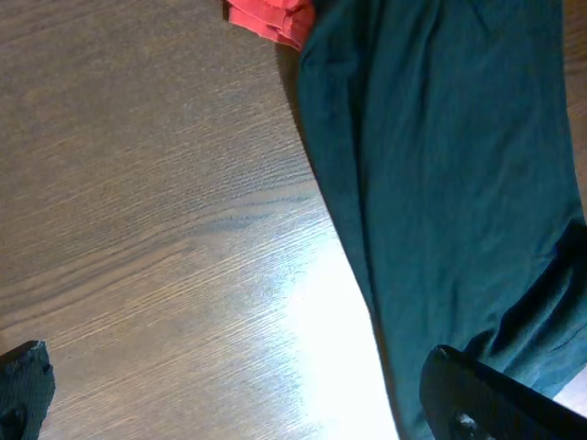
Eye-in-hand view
how far ahead of the gripper tips is the black garment located at 488,274 along its axis
Answer: 8.5 in forward.
Give the horizontal offset in the image from the fingertips to the black garment located at 488,274.
Answer: Roughly 8.4 in right for the black garment located at 488,274.
